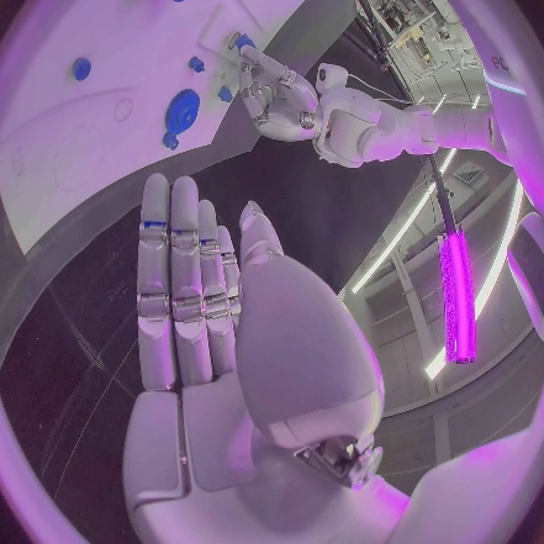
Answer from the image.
Range to the spot at pixel column 371, row 201 (cm)? A rough figure will do. Number only.
115
Between the spot at pixel column 196, row 123 and the spot at pixel column 399, row 259, how far is it (cm)? A rough figure will do. Number only.
310
Tell me the distance between the camera and the spot at pixel column 196, row 123. Answer in cm. A rough figure will do. Number only.
25
The spot at pixel column 411, row 177 is how far from the camera (cm)? A rough figure will do. Number only.
107
Give me the range from the camera to the spot at pixel column 415, row 281. Answer in cm. A rough figure will do. Number only.
233
